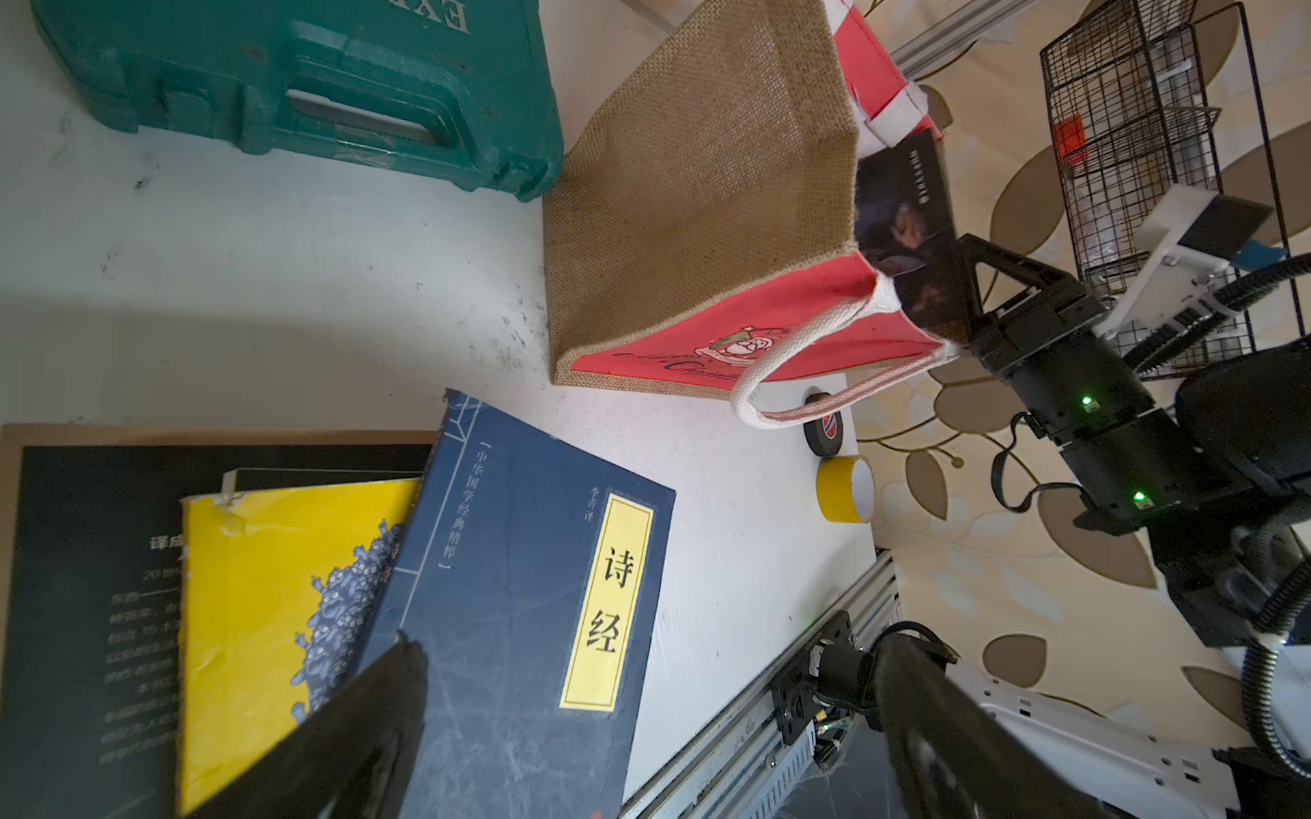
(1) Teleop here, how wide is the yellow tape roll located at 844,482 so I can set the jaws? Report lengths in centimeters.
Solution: ~8.7 centimeters.
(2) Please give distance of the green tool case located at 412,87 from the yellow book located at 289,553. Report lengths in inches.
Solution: ~10.3 inches.
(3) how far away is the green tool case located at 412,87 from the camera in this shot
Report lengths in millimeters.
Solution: ~276 millimeters.
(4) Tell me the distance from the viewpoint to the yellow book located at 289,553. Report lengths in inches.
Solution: ~5.9 inches.
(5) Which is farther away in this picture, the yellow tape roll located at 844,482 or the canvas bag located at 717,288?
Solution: The yellow tape roll.
